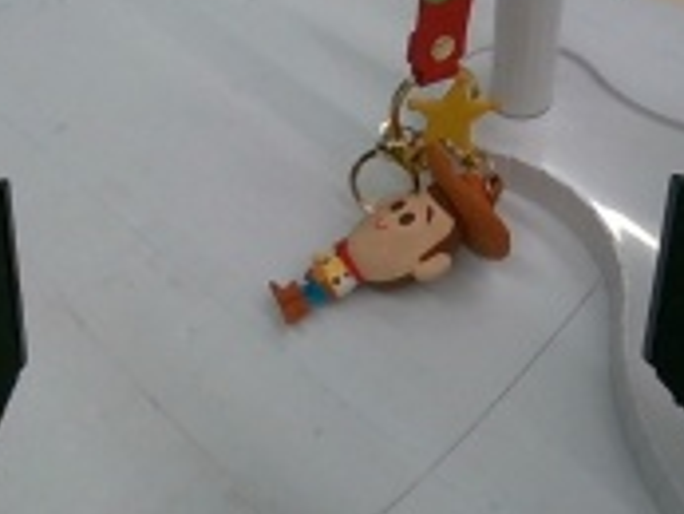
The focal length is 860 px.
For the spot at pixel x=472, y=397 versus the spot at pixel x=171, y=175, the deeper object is the spot at pixel x=171, y=175.
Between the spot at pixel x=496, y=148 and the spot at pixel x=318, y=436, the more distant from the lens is the spot at pixel x=496, y=148.
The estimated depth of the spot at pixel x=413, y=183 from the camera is 10.7 inches.
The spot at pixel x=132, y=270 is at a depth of 10.9 inches.
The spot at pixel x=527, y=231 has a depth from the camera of 10.9 inches.
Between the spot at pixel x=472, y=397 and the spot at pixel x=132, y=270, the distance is 4.5 inches.
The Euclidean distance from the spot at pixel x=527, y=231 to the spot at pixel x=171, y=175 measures 4.8 inches.
